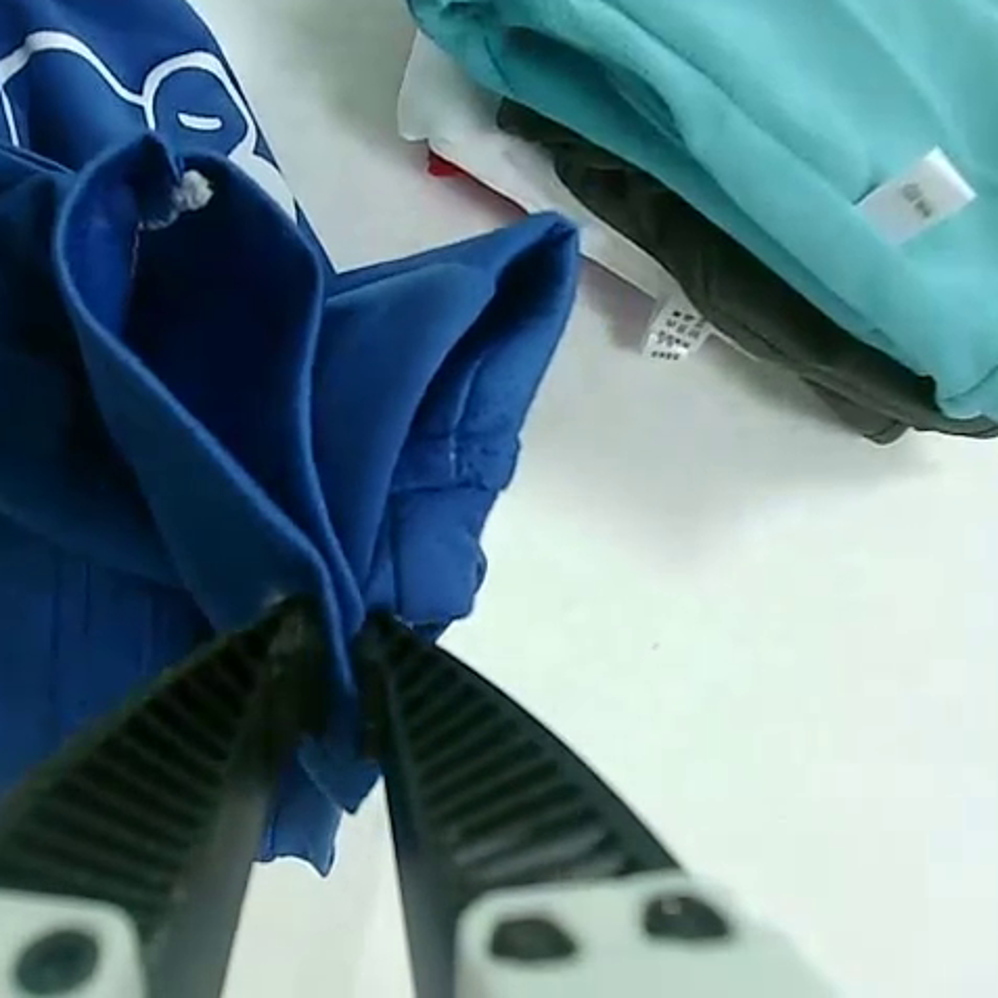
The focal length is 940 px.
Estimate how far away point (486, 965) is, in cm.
7.0
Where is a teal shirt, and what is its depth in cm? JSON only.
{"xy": [775, 107], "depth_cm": 17.1}
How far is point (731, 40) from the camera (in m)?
0.17
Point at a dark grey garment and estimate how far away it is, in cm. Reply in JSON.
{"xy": [873, 392], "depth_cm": 21.7}
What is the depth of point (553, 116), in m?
0.18
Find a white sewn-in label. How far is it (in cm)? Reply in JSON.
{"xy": [930, 193], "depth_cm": 17.6}
